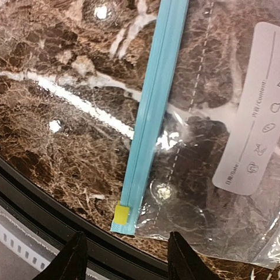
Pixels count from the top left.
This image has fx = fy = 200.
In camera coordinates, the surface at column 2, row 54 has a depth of 11.1 cm.
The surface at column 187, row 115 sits 10.1 cm from the camera.
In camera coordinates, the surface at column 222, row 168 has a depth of 10.6 cm.
